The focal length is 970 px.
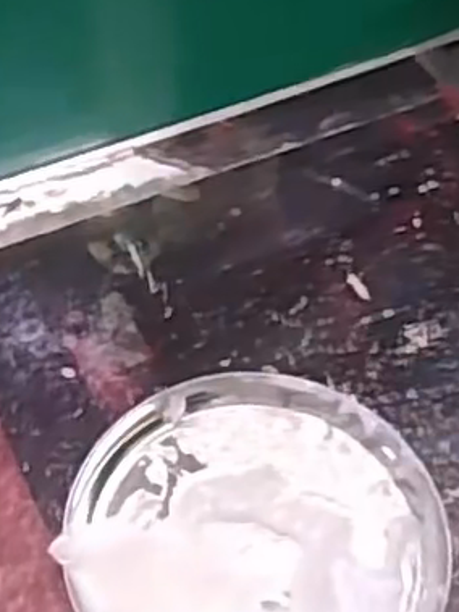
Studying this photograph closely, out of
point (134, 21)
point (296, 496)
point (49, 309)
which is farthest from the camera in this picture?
point (134, 21)

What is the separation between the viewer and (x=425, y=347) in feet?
1.283

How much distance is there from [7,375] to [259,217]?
13.1 cm

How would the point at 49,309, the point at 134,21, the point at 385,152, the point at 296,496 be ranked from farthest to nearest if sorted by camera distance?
1. the point at 134,21
2. the point at 385,152
3. the point at 49,309
4. the point at 296,496

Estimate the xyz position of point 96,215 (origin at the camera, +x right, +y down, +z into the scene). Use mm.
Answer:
(-58, -39, 425)

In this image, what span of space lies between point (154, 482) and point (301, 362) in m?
0.077

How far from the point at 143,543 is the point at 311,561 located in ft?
0.200

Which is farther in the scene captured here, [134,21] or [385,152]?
[134,21]

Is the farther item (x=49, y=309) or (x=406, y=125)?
(x=406, y=125)

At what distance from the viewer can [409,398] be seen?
376 mm

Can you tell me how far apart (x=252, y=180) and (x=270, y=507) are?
161 millimetres

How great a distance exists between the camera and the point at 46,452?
35.3 cm

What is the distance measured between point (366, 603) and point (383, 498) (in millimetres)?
40

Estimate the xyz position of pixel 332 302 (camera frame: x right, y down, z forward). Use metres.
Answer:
(0.042, -0.001, 0.401)

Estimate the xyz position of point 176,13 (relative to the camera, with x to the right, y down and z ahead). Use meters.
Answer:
(-0.052, -0.280, 0.967)

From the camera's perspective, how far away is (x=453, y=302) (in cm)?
40.5

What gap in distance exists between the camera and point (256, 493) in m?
0.346

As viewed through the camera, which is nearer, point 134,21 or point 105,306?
point 105,306

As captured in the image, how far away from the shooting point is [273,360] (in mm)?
383

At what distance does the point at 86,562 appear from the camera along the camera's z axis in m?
0.308

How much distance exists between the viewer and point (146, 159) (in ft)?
1.467

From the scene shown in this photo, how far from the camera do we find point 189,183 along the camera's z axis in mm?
435

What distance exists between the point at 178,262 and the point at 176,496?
0.110 meters
